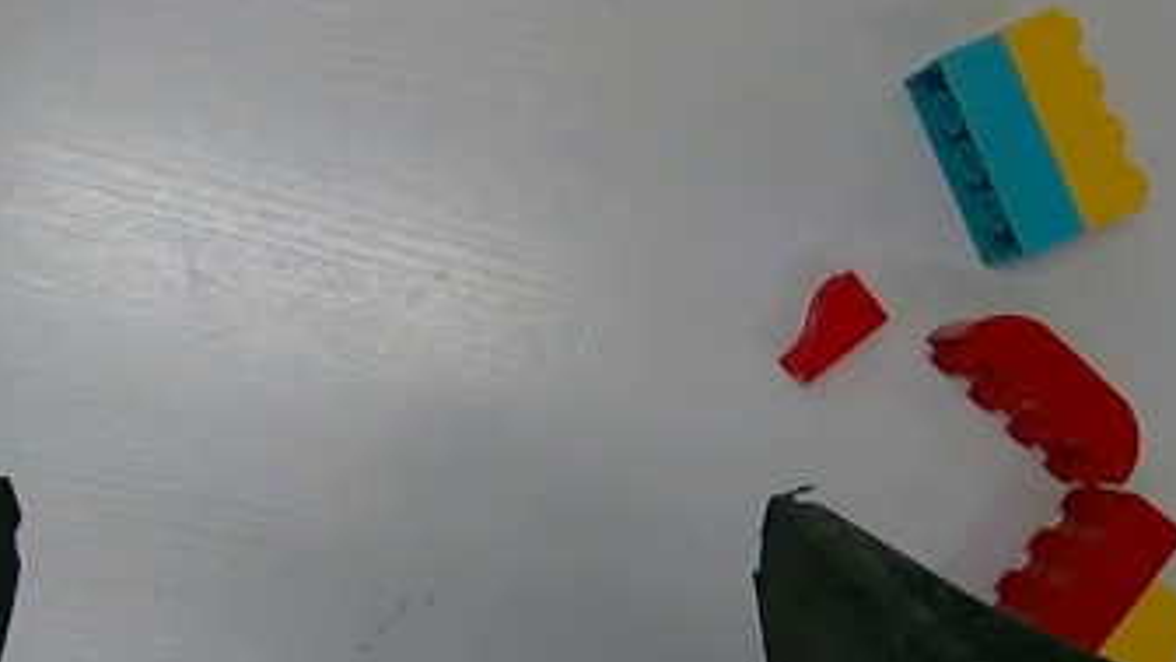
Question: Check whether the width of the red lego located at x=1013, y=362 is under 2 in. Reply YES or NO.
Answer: YES

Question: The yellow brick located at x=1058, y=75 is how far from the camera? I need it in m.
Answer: 0.392 m

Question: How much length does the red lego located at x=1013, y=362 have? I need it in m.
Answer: 0.063 m

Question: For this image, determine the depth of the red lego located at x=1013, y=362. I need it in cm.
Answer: 39.4 cm

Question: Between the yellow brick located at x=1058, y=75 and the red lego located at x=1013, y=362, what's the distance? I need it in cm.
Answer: 8.3 cm

